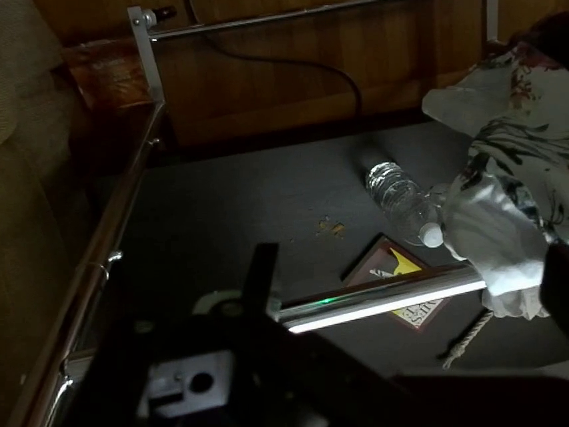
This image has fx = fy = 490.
What's the distance from my viewpoint to the surface at <245, 31>, in cm? Answer: 102.9 centimetres
From the camera's point of view, is the surface at <151, 267> more than 200 centimetres away? Answer: no
Looking at this photo, what's the depth of the surface at <215, 241>, in cm? Answer: 77.5 centimetres
Estimate how far from the lens the surface at <156, 46> is. Measure in cm. Answer: 102.0 centimetres
Looking at this photo, what's the depth of the surface at <341, 52>, in cm? Answer: 107.6 centimetres
For my depth test, please say which of the surface at <337, 178> and the surface at <237, 55> is the farther object. Answer: the surface at <237, 55>
